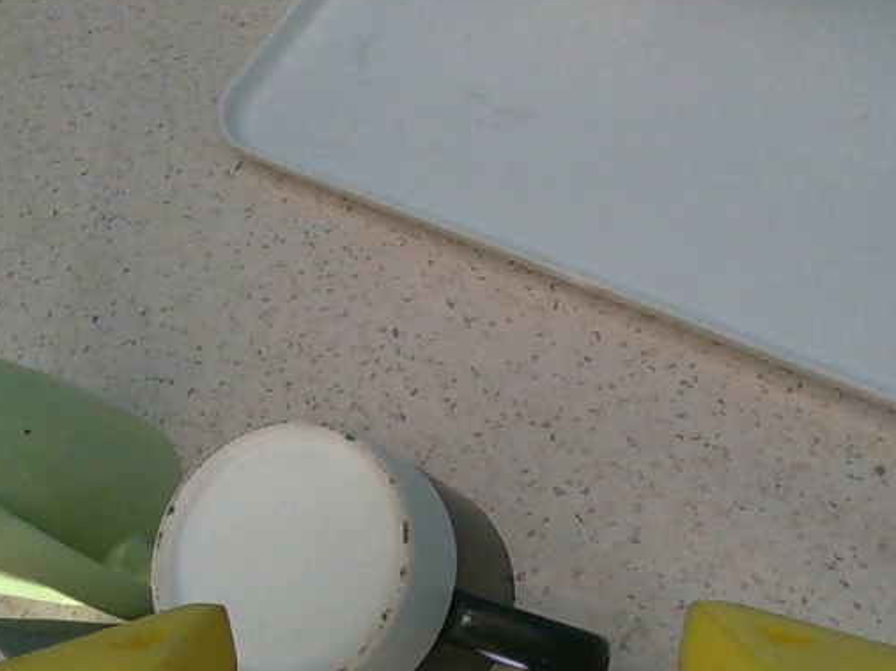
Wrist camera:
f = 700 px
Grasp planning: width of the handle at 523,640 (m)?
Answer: 0.014 meters
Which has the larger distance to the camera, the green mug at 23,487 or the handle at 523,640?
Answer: The green mug
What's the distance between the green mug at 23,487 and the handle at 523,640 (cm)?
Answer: 15.8 centimeters
